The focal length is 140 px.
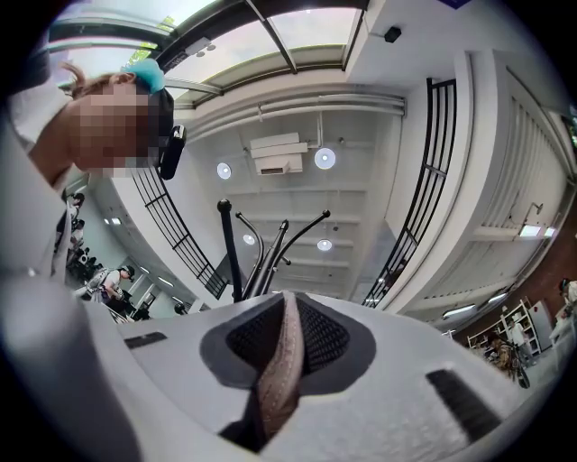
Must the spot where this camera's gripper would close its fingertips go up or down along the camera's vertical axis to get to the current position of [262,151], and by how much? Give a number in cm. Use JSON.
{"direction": "up", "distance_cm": 218.8}

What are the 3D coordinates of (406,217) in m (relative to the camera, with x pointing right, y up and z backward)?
(2.672, 0.206, -2.558)

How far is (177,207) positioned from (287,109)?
4.370 meters

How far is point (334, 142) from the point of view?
363.3cm

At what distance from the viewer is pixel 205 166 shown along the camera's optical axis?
4.722m

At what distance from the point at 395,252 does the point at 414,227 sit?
907mm

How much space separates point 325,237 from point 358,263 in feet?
6.086

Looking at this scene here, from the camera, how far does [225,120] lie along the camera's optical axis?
2.892 meters

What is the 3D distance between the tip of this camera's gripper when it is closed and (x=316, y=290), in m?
9.483

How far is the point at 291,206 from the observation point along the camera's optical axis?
5618mm

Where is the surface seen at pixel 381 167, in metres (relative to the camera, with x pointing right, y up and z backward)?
(2.751, 1.744, -3.421)

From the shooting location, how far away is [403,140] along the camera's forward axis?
2296 millimetres

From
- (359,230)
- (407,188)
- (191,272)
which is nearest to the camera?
(407,188)

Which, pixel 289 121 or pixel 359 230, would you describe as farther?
pixel 359 230

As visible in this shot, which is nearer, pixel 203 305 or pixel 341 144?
pixel 341 144

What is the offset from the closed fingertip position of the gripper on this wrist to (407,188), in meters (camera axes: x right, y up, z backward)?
(2.655, 0.898, -2.314)

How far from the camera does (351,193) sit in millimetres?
4664

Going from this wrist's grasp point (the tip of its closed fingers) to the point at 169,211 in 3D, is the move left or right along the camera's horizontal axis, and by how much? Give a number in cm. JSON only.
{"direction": "left", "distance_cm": 374.0}

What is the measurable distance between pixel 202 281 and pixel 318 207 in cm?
564.6

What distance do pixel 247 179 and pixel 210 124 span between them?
2412 millimetres

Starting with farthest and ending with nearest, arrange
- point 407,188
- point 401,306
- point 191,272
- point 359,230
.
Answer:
point 359,230 → point 191,272 → point 407,188 → point 401,306

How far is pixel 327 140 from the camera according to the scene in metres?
3.643

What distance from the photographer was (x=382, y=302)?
8.581 feet

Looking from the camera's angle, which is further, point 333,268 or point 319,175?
point 333,268

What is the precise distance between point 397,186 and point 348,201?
2.040 metres

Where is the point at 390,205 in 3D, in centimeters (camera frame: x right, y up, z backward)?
(288.1, 58.8, -333.1)

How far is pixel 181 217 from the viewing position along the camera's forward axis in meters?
3.963
